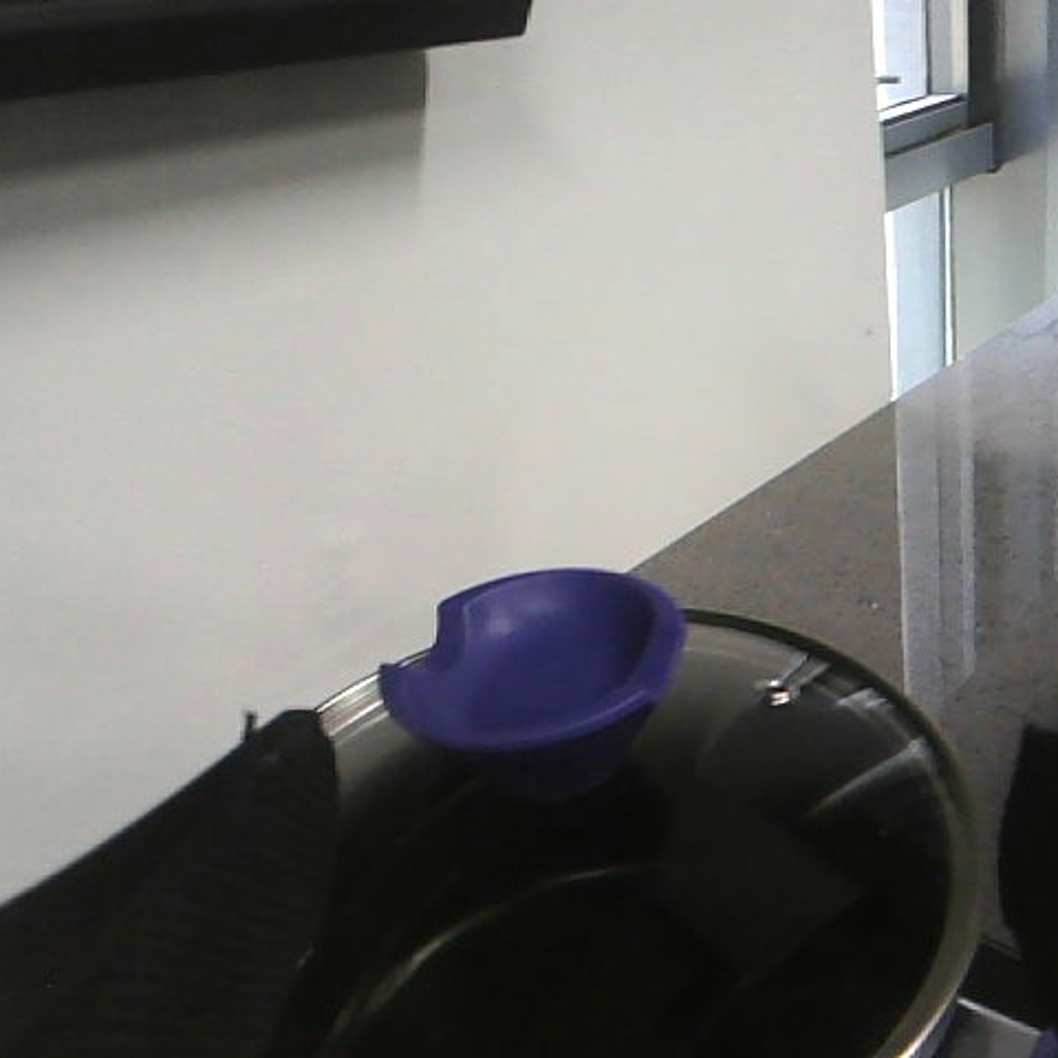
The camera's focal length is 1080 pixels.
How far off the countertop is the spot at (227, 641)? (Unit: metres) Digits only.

0.089

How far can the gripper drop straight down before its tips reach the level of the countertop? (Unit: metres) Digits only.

0.241

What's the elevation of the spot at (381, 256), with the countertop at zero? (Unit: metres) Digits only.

0.222

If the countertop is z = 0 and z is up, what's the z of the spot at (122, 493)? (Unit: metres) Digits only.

0.166

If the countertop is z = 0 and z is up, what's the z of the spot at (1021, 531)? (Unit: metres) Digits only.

0.000

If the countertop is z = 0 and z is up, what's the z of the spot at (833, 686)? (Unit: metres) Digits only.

0.152

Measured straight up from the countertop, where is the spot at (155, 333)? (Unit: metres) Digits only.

0.218

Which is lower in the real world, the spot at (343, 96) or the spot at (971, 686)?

spot at (971, 686)

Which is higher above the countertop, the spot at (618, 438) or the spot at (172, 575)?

spot at (172, 575)

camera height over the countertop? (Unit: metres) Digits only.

0.320

